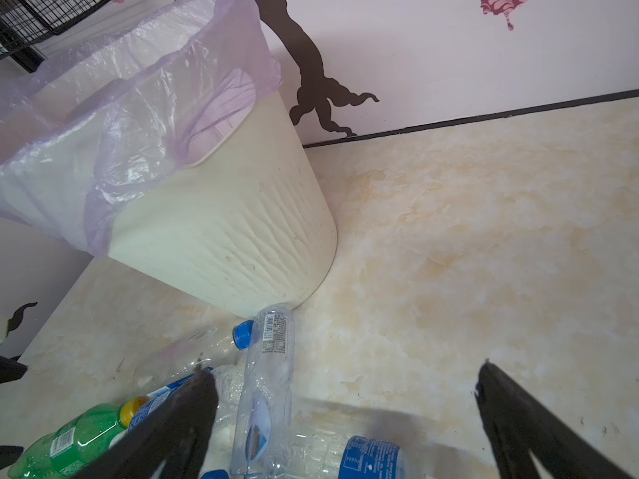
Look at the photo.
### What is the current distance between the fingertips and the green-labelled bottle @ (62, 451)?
17.5 in

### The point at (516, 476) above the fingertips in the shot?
no

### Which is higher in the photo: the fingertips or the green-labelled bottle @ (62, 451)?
the fingertips

